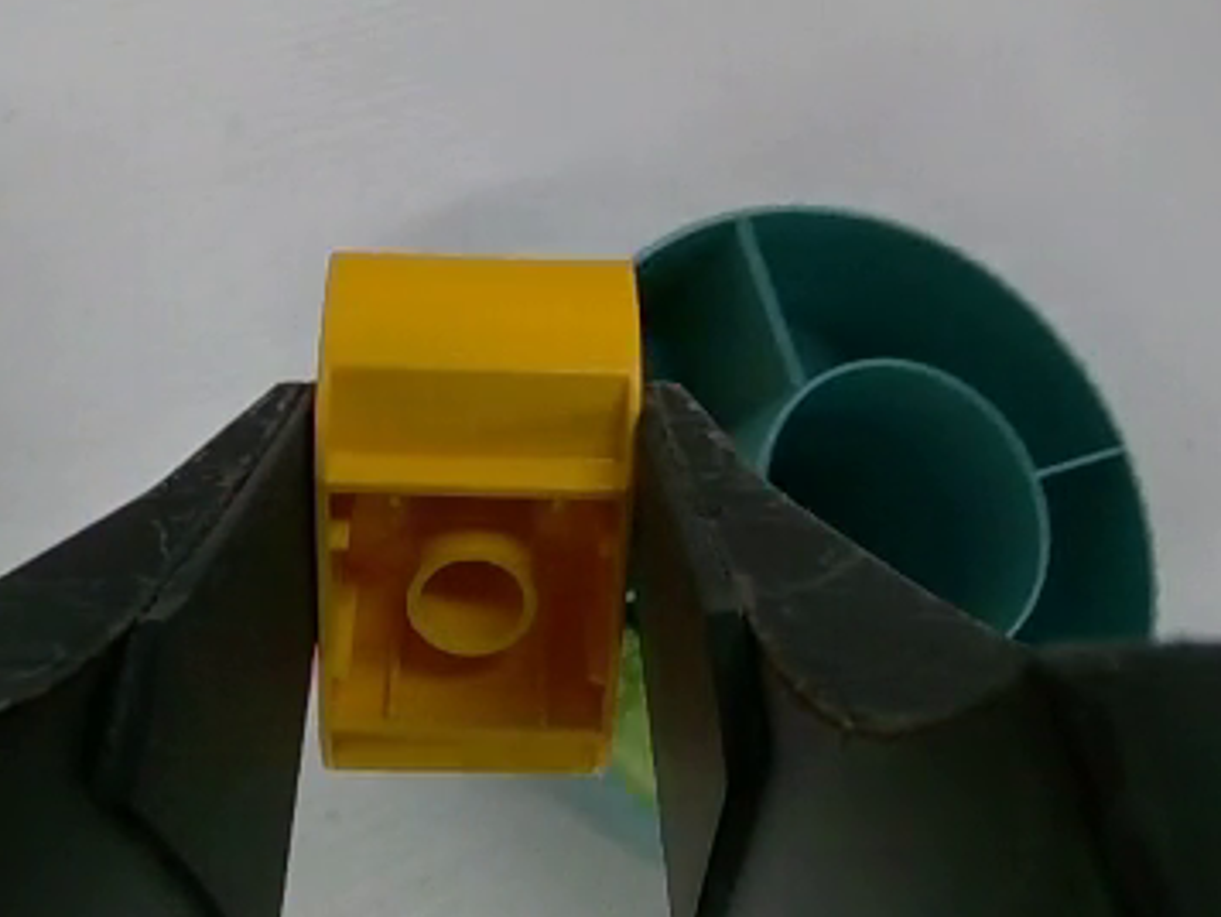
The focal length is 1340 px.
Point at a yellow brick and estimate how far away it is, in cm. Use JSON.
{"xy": [477, 367], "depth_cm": 13.5}
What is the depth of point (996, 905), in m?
0.041
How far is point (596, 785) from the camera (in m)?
0.341
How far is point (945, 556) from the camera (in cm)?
29.5
